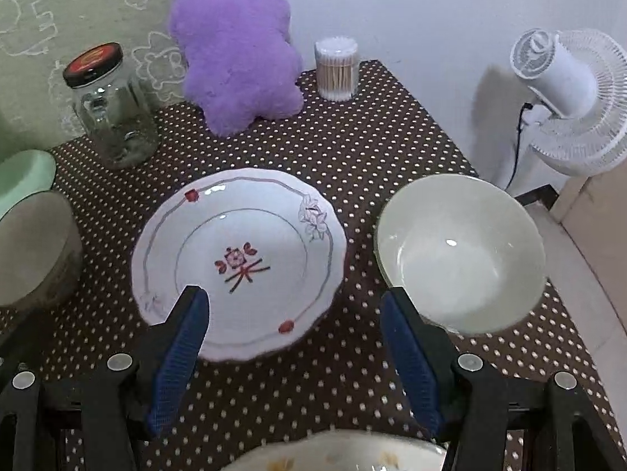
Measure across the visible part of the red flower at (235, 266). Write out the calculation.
True size ≈ 3.2 cm
Endpoints: (223, 274), (256, 255)
Size in the image = sqrt((256 - 223)^2 + (274 - 255)^2) = 38 px
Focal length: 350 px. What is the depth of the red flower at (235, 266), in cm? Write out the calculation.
Depth = focal length * true size / size in the image = 350 * 3.2 / 38 = 29.5 cm
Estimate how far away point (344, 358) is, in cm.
23.2
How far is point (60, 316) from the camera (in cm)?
26.6
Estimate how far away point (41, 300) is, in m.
0.222
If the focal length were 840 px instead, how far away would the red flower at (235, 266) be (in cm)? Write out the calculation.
Depth = focal length * true size / size in the image = 840 * 3.2 / 38 = 70.7 cm
